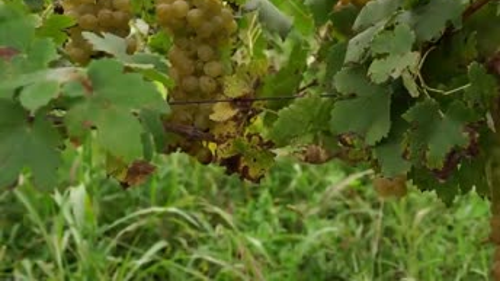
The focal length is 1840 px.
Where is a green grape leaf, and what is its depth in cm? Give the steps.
Pixel: (115, 108)
Endpoints: (114, 60), (117, 156)
Size in the image = sqrt((117 - 114)^2 + (156 - 60)^2) = 96 px
True size: about 8.1 cm
Depth = focal length * true size / size in the image = 1840 * 8.1 / 96 = 155.2 cm
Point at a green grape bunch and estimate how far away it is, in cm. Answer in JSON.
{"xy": [194, 37], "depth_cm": 194.5}
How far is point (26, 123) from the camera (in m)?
1.58
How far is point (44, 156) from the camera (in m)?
1.58
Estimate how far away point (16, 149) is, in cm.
157.4
